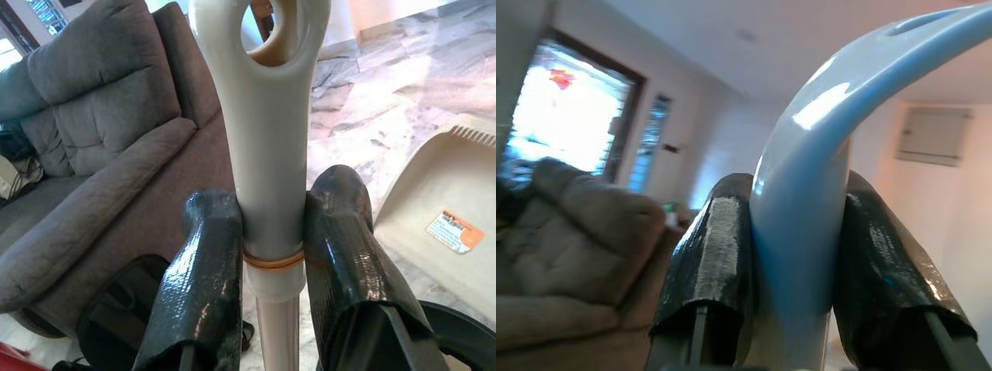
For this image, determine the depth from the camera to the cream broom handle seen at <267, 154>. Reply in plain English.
Looking through the camera, the cream broom handle seen at <267, 154> is about 8.0cm away.
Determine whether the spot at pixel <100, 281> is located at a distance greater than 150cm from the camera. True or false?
False.
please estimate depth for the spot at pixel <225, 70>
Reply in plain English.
The estimated depth of the spot at pixel <225, 70> from the camera is 6.6cm.
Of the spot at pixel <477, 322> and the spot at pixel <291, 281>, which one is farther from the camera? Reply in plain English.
Given the spot at pixel <291, 281> and the spot at pixel <477, 322>, the farther one from the lens is the spot at pixel <477, 322>.
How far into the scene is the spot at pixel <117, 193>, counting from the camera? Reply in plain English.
In this image, the depth of the spot at pixel <117, 193> is roughly 82.5cm.
